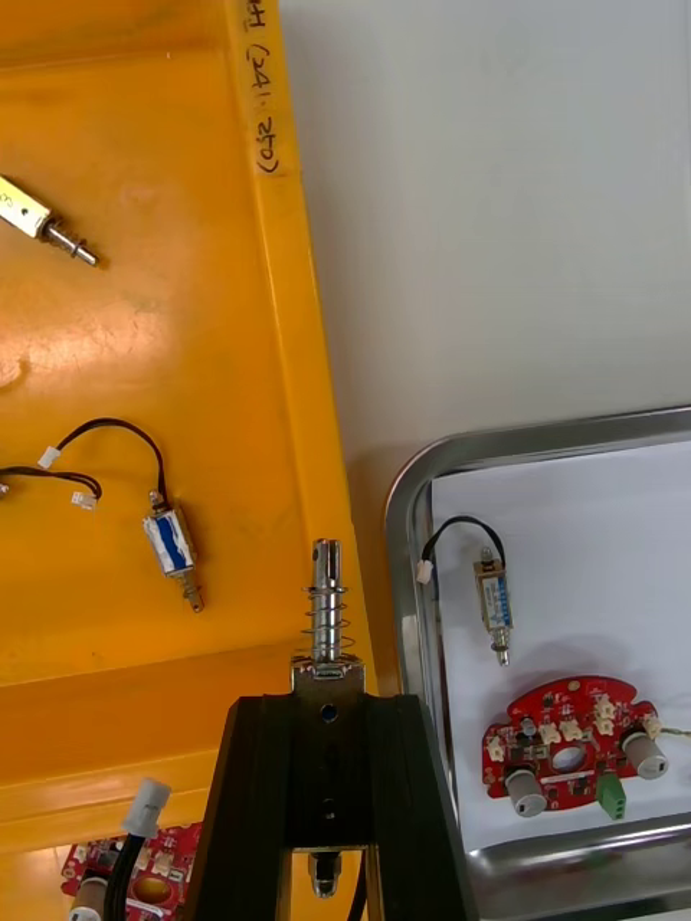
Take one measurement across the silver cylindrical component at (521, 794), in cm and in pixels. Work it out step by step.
Real span ~ 1.5 cm
Edge pixels: (511, 800), (538, 786)
Apparent span = sqrt((538 - 511)**2 + (800 - 786)**2) = 30 px
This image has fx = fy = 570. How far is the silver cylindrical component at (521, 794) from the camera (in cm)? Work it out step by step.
Distance from the camera = focal length * real span / apparent span = 570 * 1.5 / 30 = 28.5 cm
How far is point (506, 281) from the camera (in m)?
0.26
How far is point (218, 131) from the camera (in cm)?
23.7
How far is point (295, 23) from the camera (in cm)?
23.6
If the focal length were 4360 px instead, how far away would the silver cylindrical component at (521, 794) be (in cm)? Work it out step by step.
Distance from the camera = focal length * real span / apparent span = 4360 * 1.5 / 30 = 218.0 cm
